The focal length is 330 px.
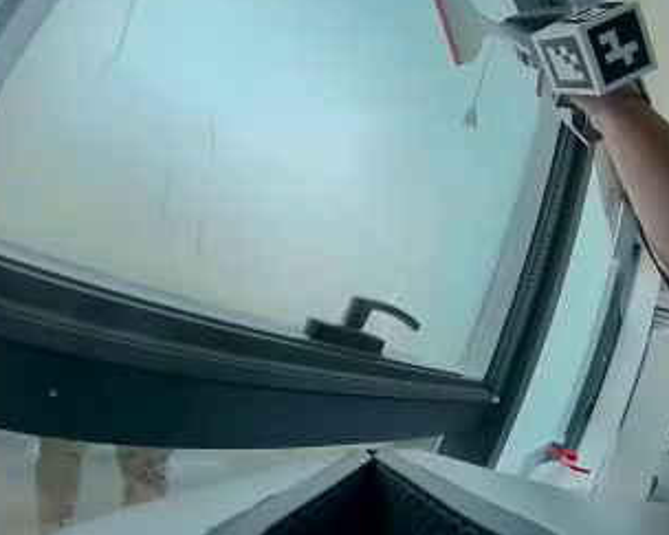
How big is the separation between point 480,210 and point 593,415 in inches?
106.56

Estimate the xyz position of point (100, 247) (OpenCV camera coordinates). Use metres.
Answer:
(-0.183, -0.017, 0.235)

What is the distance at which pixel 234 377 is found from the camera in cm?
24.9

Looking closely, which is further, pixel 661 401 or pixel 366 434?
pixel 661 401

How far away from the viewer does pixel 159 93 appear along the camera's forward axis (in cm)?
24.1

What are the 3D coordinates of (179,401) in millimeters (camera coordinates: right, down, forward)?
(-118, 100, 229)

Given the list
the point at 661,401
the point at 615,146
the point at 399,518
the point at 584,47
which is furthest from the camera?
the point at 661,401

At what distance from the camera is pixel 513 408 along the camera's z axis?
0.59 meters

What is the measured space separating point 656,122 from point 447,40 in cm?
32.5

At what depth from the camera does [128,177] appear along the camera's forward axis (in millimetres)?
241

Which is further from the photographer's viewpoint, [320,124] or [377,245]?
[377,245]

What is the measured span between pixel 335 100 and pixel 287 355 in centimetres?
26.8

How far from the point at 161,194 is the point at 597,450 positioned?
10.375ft

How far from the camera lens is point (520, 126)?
60.3cm

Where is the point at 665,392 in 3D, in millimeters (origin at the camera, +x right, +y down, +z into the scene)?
(2529, 939, 1738)

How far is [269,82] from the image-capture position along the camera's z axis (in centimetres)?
29.4

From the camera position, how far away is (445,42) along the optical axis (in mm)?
424

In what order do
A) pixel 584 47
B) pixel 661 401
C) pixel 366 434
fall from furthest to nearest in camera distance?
pixel 661 401
pixel 366 434
pixel 584 47

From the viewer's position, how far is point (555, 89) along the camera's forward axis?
0.862 feet

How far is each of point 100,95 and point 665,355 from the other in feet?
10.83

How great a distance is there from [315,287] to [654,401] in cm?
302.1

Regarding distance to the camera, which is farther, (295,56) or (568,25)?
(295,56)

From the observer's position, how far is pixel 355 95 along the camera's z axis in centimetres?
35.3
